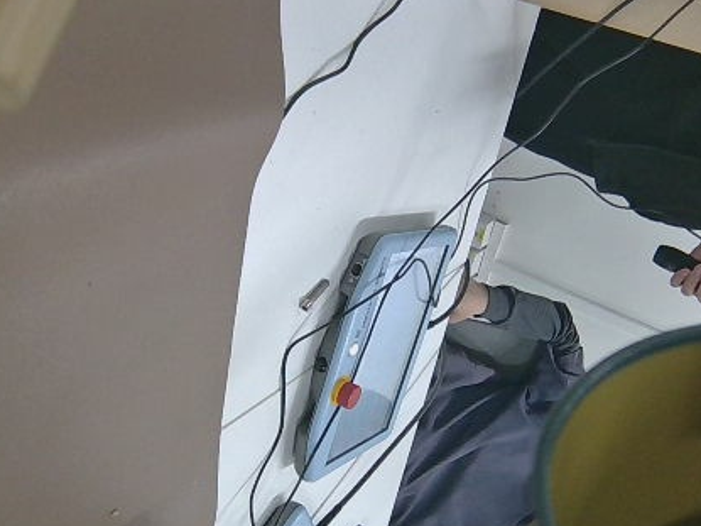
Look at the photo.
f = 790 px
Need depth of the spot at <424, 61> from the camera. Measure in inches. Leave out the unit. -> 31.0
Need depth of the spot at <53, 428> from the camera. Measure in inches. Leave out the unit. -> 14.3
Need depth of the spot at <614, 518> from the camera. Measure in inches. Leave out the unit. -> 6.0
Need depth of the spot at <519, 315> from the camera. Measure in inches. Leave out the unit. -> 60.9
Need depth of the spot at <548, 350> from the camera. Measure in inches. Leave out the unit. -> 62.4
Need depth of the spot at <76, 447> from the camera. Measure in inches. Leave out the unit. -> 15.1
